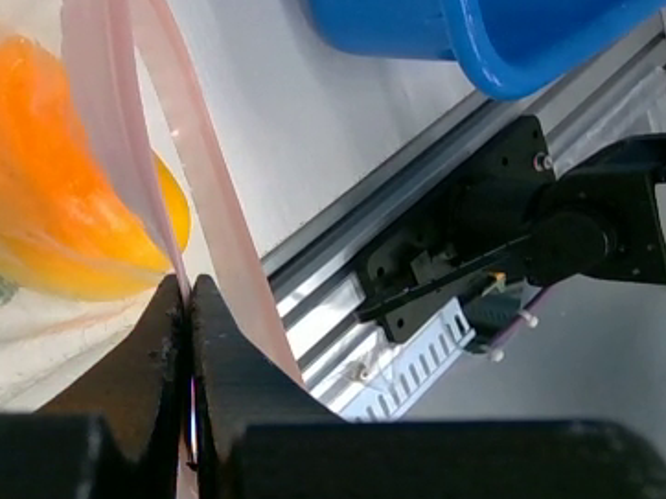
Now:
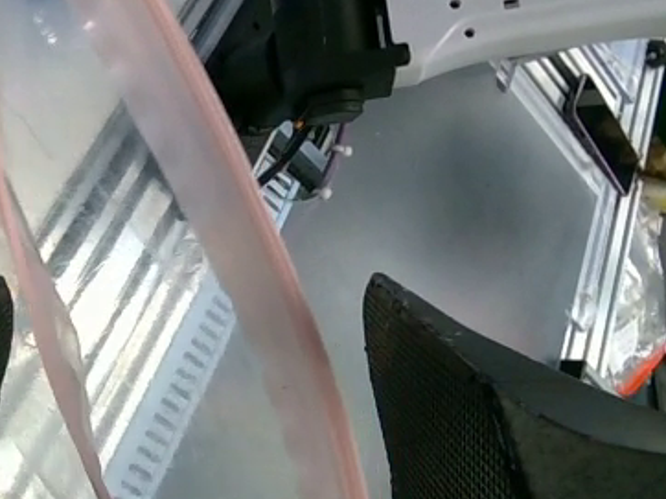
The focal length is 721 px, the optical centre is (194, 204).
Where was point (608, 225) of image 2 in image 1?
out of view
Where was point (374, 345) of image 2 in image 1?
on the gripper
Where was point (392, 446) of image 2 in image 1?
on the gripper
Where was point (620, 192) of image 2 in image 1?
out of view
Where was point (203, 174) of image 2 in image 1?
moved
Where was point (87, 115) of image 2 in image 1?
[324, 184]
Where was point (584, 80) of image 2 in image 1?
out of view
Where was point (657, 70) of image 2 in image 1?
out of view
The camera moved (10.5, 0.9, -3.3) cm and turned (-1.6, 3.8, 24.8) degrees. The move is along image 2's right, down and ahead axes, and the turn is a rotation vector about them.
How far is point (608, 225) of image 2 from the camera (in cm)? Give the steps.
In image 1: out of view, so can't triangulate
Depth ≈ 83.9 cm
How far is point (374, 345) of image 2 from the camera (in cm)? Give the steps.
In image 1: it moves with the camera, so can't triangulate
Depth ≈ 14.2 cm
